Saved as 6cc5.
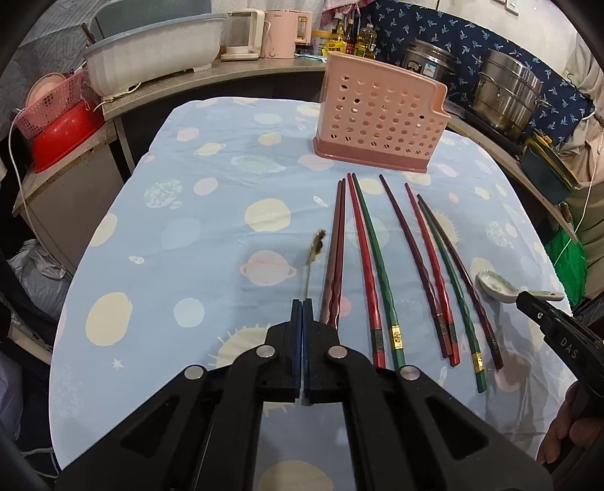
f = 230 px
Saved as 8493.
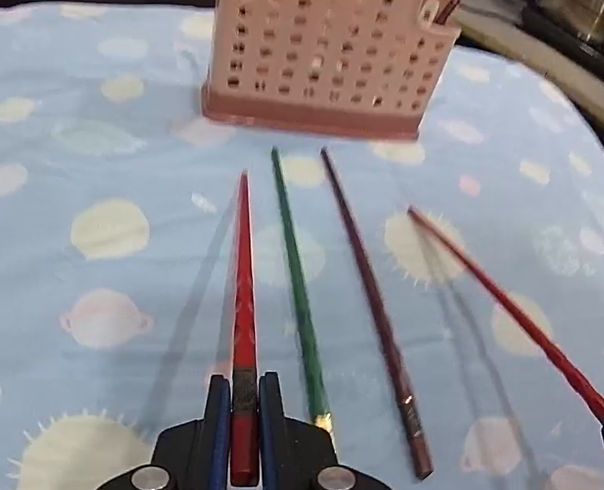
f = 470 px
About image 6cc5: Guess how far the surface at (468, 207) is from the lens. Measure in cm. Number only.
28.2
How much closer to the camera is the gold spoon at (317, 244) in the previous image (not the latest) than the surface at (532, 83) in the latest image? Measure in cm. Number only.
34.0
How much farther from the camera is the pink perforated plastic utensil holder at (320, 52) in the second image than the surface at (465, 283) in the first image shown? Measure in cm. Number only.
11.6
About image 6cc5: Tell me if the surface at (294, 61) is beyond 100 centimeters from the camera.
no
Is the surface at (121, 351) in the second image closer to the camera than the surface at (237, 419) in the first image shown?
no
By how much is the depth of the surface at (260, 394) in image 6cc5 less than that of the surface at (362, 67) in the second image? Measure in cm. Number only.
27.6
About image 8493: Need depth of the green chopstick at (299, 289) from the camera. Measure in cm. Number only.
25.5
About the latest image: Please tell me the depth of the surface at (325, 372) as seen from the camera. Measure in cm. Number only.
22.5
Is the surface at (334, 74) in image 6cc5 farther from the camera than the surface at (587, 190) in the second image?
no
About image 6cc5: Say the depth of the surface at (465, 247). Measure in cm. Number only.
23.3
